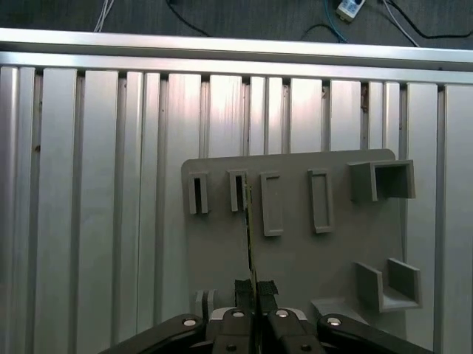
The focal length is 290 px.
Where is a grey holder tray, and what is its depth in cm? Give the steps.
Pixel: (315, 231)
Endpoints: (187, 253), (401, 242)
Size in the image = sqrt((401 - 187)^2 + (253 - 242)^2) = 214 px
Actual size ≈ 20.6 cm
Distance from the camera = focal length * actual size / size in the image = 290 * 20.6 / 214 = 27.9 cm
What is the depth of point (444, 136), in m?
0.296
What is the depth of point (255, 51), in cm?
28.5
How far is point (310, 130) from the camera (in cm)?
28.8
